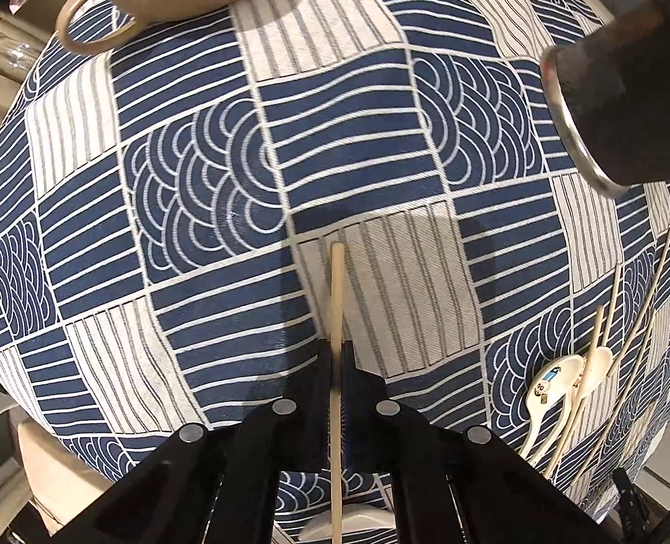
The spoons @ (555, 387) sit 136 mm from the camera.
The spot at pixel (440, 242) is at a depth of 125 mm.
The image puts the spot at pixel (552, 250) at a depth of 132 mm.
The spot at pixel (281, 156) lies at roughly 116 mm from the camera.
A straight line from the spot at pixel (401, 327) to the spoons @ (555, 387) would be 117 mm long.
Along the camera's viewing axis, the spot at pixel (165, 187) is 112 mm out.
